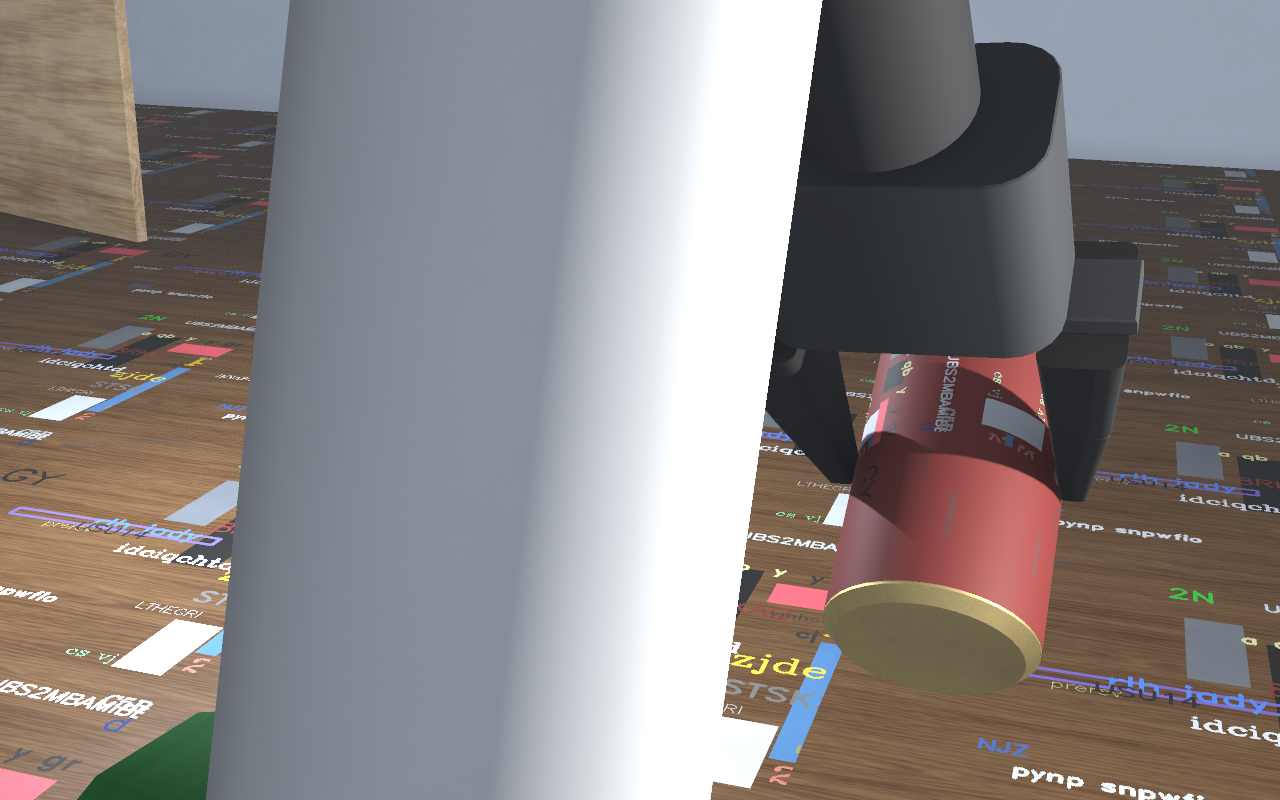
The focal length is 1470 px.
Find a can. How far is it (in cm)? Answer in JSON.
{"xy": [948, 527], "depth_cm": 43.2}
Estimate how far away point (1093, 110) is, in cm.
241.7
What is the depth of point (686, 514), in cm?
20.7
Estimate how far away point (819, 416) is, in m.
0.444
